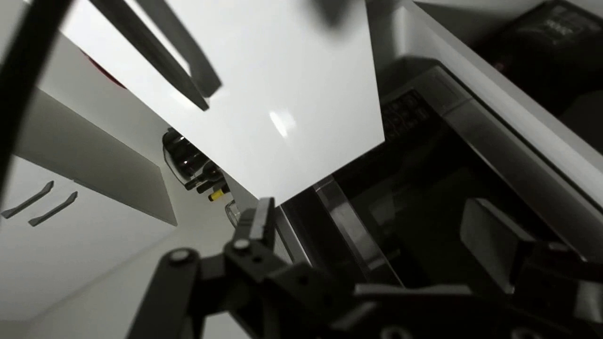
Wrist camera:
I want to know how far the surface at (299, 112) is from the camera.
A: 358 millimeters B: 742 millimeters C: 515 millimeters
A
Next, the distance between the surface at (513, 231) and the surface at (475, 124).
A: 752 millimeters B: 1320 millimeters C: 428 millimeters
C
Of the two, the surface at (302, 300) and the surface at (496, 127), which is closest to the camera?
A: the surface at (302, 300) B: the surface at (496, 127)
A
